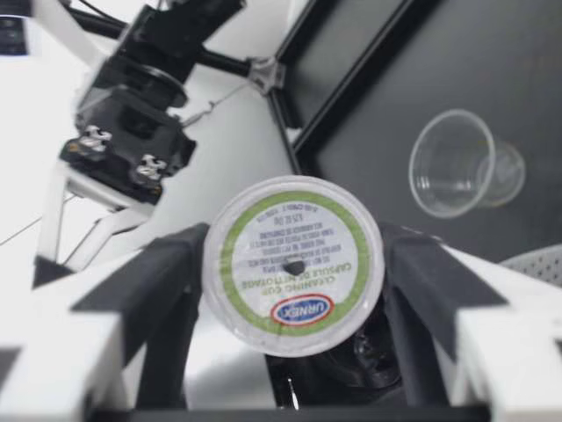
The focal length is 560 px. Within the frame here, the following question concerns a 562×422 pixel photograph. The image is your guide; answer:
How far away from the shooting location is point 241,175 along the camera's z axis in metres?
0.766

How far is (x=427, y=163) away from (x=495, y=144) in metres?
0.065

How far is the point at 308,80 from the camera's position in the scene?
776 millimetres

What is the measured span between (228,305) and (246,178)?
65.7 cm

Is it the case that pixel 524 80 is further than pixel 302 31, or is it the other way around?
pixel 302 31

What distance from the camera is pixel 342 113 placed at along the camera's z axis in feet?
2.340

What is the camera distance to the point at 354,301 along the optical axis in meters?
0.117

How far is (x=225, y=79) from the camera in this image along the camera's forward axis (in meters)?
0.847

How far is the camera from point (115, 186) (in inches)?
13.92

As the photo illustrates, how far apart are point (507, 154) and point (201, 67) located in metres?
0.497

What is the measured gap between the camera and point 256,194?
11.8cm

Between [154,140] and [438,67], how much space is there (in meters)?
0.362

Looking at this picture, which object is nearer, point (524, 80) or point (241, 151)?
point (524, 80)

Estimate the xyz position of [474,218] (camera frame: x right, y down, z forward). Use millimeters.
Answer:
(166, 10, 529)

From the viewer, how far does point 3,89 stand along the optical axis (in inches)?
27.25

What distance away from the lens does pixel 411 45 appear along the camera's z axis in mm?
617

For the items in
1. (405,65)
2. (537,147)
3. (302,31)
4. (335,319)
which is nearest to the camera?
(335,319)

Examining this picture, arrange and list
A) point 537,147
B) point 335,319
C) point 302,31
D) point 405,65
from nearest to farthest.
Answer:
point 335,319, point 537,147, point 405,65, point 302,31

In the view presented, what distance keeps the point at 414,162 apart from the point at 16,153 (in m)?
0.467

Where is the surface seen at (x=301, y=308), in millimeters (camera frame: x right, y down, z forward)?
(1, 21, 116)

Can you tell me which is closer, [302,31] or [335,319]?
[335,319]

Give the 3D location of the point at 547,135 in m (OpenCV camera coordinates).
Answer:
(0.211, -0.061, 0.474)

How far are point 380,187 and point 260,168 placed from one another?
20.9cm
